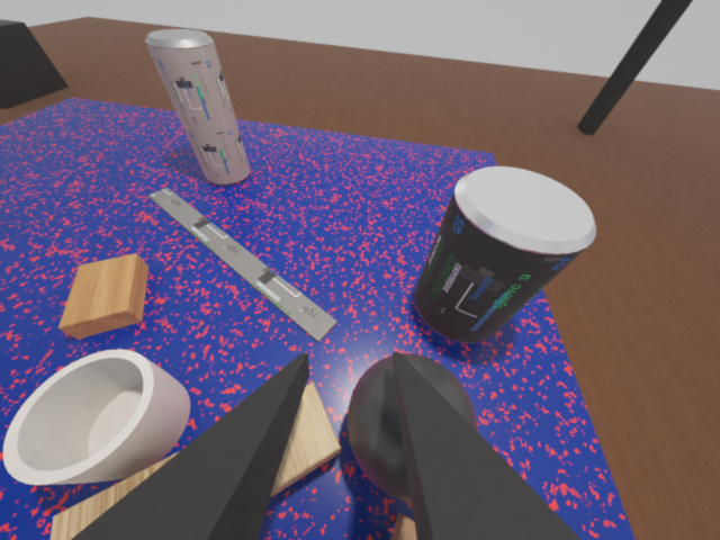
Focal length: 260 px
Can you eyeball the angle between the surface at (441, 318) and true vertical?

0°

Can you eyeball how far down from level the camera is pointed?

51°

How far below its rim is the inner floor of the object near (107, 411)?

39 millimetres

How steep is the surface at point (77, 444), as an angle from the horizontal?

87°

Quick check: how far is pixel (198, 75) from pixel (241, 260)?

167 millimetres

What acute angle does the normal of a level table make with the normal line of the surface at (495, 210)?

0°

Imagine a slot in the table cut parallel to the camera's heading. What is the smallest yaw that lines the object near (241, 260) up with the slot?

56°

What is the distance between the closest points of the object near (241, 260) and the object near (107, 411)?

79 millimetres

